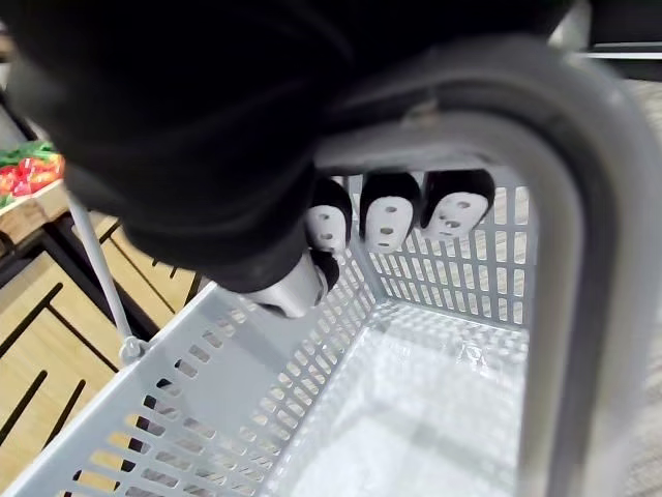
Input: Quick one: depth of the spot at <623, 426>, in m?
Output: approx. 0.054 m
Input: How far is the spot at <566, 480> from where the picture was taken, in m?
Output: approx. 0.063 m
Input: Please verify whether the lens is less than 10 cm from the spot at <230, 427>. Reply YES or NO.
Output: NO
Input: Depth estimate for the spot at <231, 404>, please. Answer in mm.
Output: approx. 259 mm
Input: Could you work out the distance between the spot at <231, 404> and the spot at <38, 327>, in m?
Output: approx. 0.674 m
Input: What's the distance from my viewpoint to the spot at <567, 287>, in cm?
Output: approx. 5.4 cm
